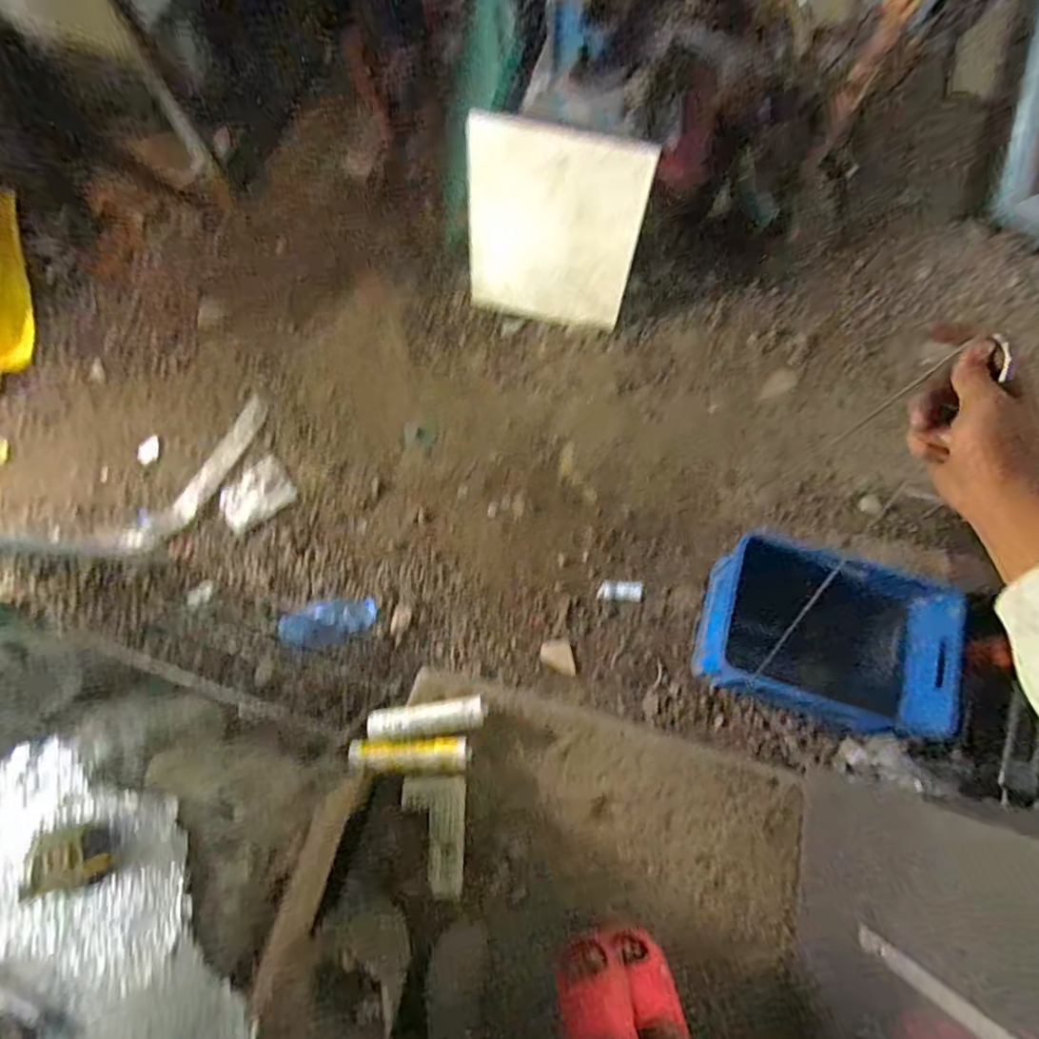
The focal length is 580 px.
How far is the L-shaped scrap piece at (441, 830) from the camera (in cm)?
105.1
